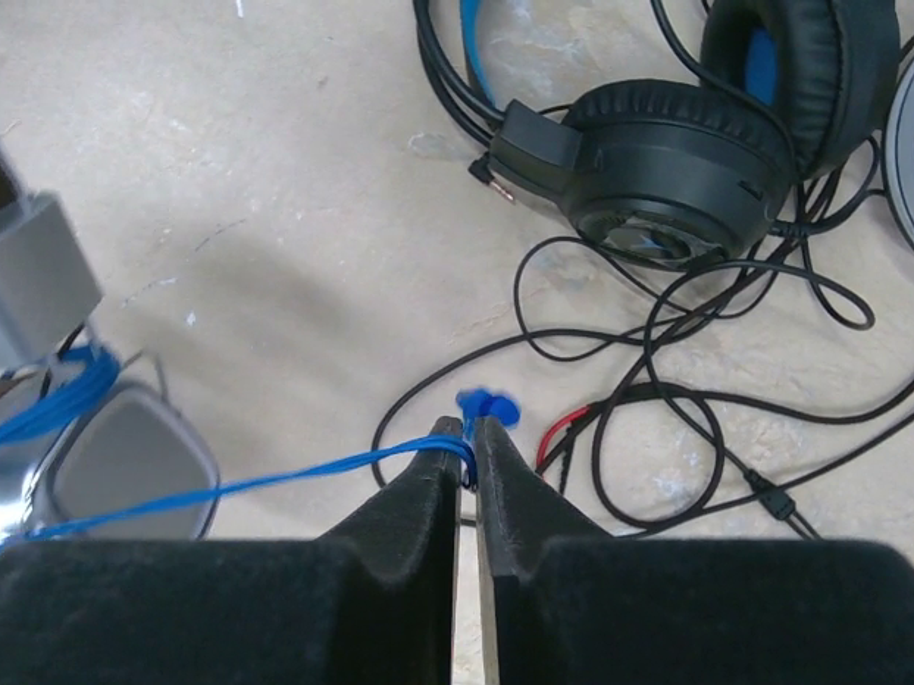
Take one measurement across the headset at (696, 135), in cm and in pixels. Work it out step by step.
Real span ~ 17.2 cm
Endpoints: (472, 135), (867, 135)
Span in pixels = 867 - 472 = 395 px
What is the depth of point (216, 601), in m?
0.03
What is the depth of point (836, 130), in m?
0.26
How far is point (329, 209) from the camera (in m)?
0.33
